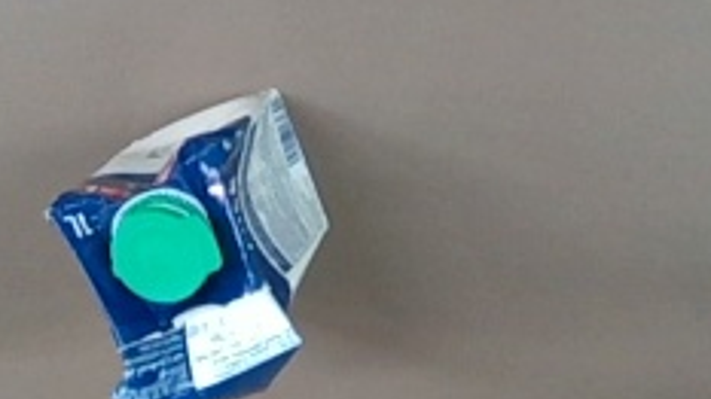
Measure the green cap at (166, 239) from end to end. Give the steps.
Physical size ≈ 3.5 cm
Endpoints: (166, 190), (166, 303)
Size in pixels = 303 - 190 = 113 px
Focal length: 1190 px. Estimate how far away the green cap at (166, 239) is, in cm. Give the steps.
Depth = focal length * physical size / size in pixels = 1190 * 3.5 / 113 = 36.9 cm
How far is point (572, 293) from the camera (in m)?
0.552
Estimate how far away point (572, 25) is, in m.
0.537
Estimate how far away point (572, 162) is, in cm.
54.4
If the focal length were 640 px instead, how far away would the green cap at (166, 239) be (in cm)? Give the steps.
Depth = focal length * physical size / size in pixels = 640 * 3.5 / 113 = 19.8 cm
